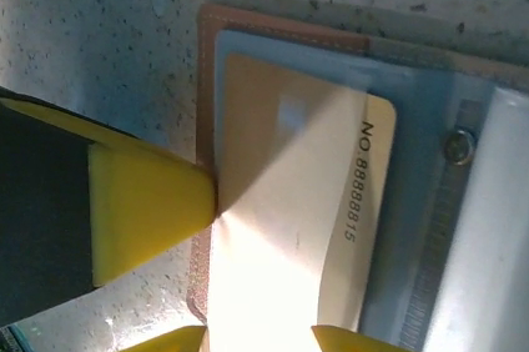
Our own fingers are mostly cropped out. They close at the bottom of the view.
Q: Based on the wrist camera image, which vertical direction must the end effector shift to point directly at the half-out tan card near x=287, y=189? -> up
Q: Based on the wrist camera image, which vertical direction must the end effector shift to point directly at the tan card holder near x=499, y=226? -> up
Q: Based on the wrist camera image, which vertical direction must the end effector shift to point directly at the tan-orange card near x=287, y=164? -> up
Should the hand be moved left or right to match up with the tan card holder near x=499, y=226? -> right
